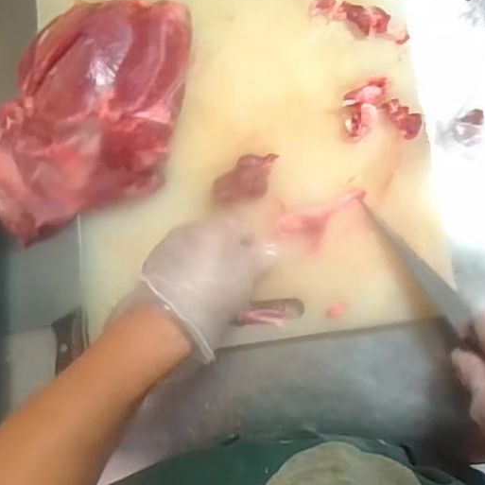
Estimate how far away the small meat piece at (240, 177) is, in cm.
46.3
